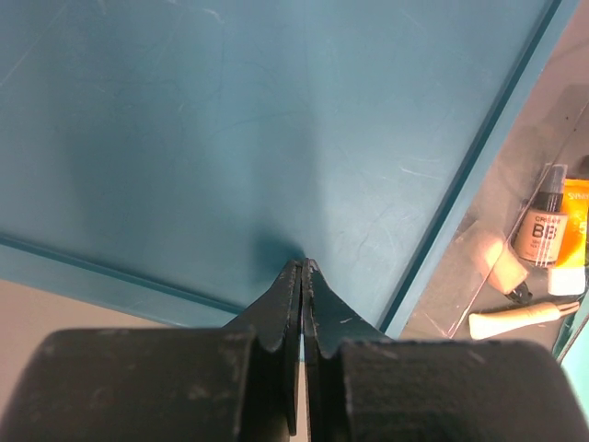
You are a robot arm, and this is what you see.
Since the teal organizer at [193, 145] won't move, the tan bottle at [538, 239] must go to the left in the image to meet it.
Considering only the image's vertical axis, the way the teal organizer at [193, 145] lies from the tan bottle is up.
the teal organizer at [193, 145] is the destination; in depth from the camera, the tan bottle goes closer
